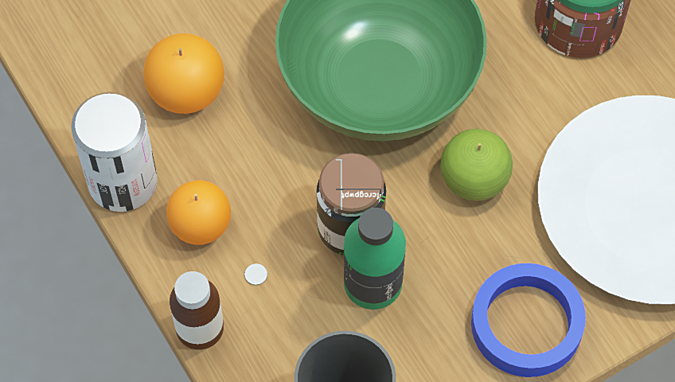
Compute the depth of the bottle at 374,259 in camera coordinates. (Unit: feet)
5.0 ft
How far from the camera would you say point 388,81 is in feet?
5.6 ft
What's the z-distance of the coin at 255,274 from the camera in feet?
5.3 ft
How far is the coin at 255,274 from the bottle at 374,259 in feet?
0.5 ft
